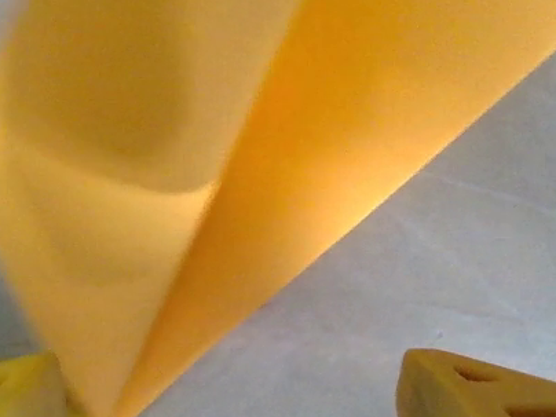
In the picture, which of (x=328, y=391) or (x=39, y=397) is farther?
(x=328, y=391)

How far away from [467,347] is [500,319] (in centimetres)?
1.0

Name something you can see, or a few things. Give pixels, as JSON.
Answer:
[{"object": "paper", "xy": [241, 176]}]

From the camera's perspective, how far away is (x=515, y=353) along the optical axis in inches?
5.11

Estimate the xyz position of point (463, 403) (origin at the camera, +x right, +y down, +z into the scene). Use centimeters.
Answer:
(2.4, 2.5, 7.4)

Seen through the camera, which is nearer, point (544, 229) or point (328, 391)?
point (544, 229)

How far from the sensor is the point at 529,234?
0.396 feet

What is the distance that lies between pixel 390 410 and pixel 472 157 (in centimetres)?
6.9

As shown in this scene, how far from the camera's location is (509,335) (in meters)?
0.129

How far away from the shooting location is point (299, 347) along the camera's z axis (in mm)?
146

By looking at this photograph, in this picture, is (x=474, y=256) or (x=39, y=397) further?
(x=474, y=256)

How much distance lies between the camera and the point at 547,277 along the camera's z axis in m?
0.123

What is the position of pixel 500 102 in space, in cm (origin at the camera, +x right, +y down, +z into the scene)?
(4.5, -2.2, 11.4)

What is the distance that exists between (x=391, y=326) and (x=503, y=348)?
0.081 ft

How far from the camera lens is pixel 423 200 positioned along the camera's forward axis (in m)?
0.125

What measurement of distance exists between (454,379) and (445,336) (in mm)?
54

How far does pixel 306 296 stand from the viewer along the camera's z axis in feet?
0.463

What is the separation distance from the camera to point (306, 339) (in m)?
0.145
